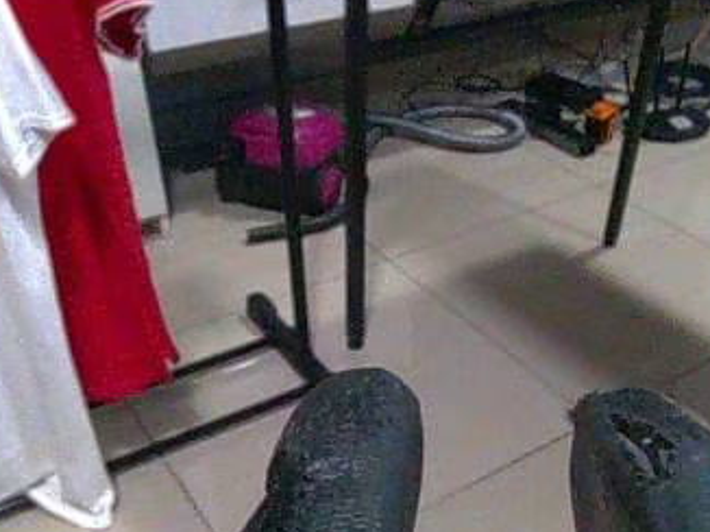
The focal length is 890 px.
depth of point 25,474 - 105.5 centimetres
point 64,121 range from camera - 83.7 centimetres
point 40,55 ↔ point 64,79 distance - 2.9 centimetres
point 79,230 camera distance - 93.2 centimetres
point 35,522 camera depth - 107.2 centimetres
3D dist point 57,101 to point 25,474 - 46.9 centimetres
